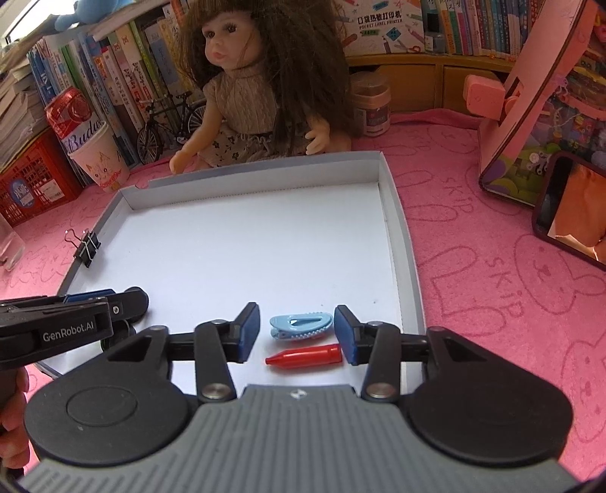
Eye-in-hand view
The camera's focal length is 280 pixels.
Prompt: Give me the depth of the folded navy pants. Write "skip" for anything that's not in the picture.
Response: skip

Prompt: Camera distance of point (483, 243)?
Response: about 0.196 meters

Prompt: Which object, the blue hair clip or point (437, 195), has more distance to the camera? Write "skip" for anything that's not in the picture.
Response: point (437, 195)

Prompt: Which would the camera see as farther away: point (528, 253) or point (377, 76)?
Response: point (377, 76)

